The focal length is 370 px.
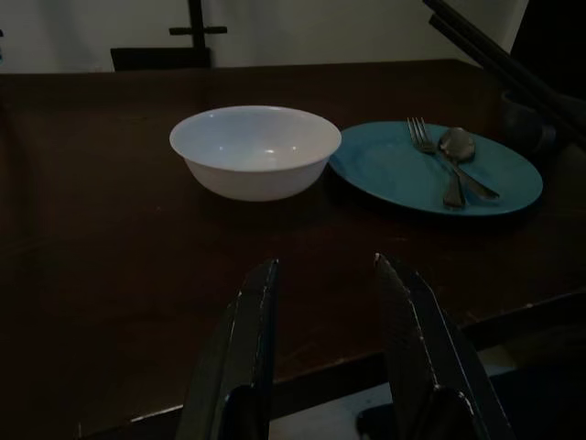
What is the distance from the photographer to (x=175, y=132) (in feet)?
1.077

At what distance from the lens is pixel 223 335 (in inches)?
2.96

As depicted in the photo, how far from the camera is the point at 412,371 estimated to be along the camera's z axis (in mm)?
75

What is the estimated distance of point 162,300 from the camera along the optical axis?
23.1 cm

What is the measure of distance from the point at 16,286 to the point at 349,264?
8.49 inches

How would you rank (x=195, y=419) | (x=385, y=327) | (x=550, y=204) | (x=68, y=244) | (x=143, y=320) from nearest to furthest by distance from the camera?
(x=195, y=419), (x=385, y=327), (x=143, y=320), (x=68, y=244), (x=550, y=204)

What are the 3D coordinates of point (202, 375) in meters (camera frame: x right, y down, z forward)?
(-0.017, 0.028, 0.068)

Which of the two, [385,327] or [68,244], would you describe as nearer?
[385,327]

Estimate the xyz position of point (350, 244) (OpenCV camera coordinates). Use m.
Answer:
(0.041, 0.017, 0.284)

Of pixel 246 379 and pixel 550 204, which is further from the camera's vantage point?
pixel 550 204

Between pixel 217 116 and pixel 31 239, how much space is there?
19.0cm

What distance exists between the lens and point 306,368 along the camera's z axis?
196mm

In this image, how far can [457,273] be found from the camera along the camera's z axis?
0.260 meters

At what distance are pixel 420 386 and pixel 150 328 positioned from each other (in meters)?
0.180

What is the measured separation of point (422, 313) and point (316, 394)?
145 millimetres

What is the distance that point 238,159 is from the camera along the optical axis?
1.222ft

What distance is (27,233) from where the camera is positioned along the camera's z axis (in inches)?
11.09
